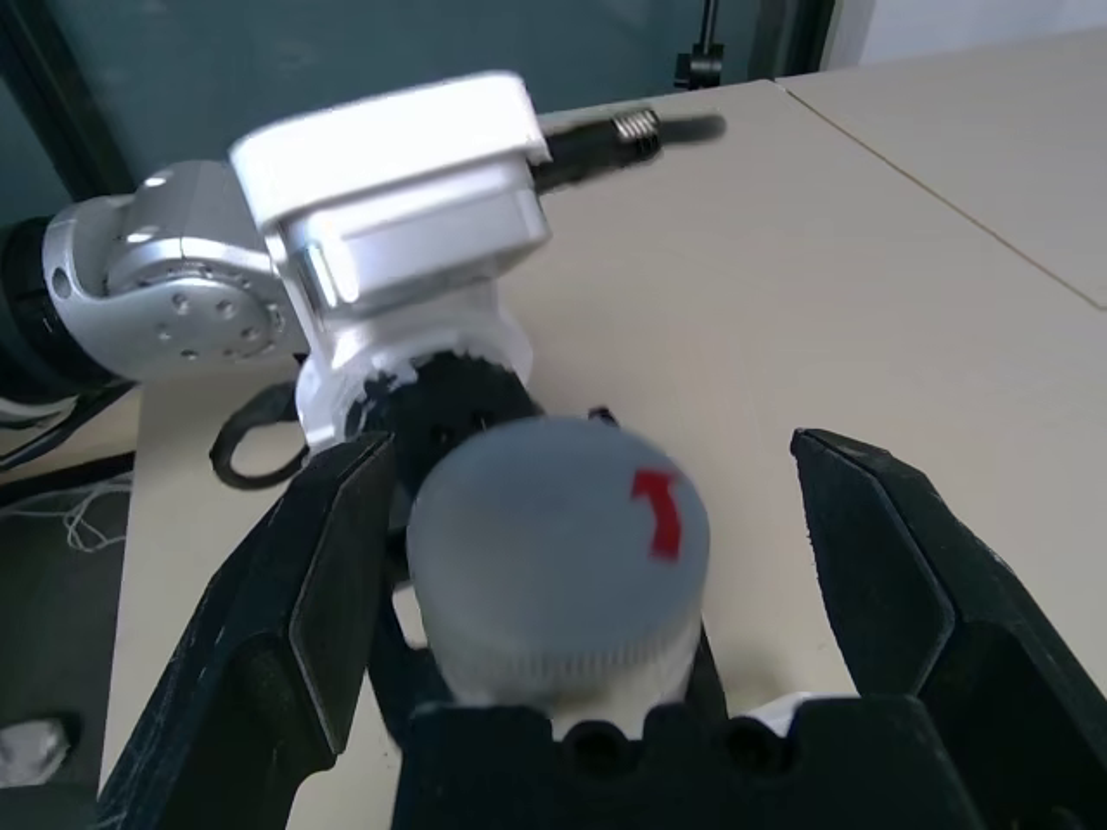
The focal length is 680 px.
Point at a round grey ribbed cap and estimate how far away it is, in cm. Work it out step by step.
Position in the image: (559, 531)
Endpoints: (414, 579), (707, 527)
Size in the image = √((707 − 414)² + (579 − 527)²) = 298 px
Actual size ≈ 4.5 cm
Depth = focal length × actual size / size in the image = 680 × 4.5 / 298 = 10.3 cm
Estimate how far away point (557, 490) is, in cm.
11.1
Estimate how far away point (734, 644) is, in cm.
27.8
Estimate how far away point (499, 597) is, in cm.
9.7
